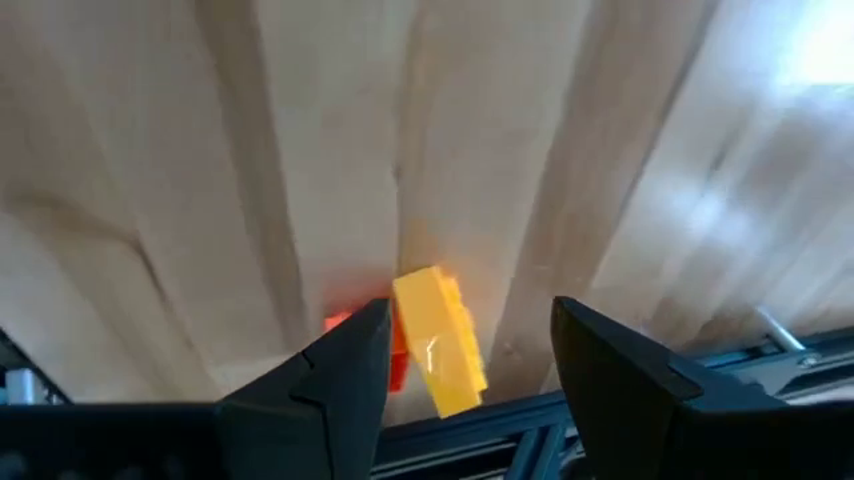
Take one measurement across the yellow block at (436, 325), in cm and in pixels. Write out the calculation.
True span ≈ 5.7 cm
Edge pixels: (418, 270), (465, 409)
Span in pixels = √((465 − 418)² + (409 − 270)²) = 147 px
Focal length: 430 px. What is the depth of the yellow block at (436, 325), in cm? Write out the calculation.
Distance from the camera = focal length × true span / span in pixels = 430 × 5.7 / 147 = 16.7 cm
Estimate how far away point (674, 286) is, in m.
0.23
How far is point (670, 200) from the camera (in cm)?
18.2
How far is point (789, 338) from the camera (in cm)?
29.8
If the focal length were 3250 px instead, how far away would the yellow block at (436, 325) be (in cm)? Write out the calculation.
Distance from the camera = focal length × true span / span in pixels = 3250 × 5.7 / 147 = 126.0 cm
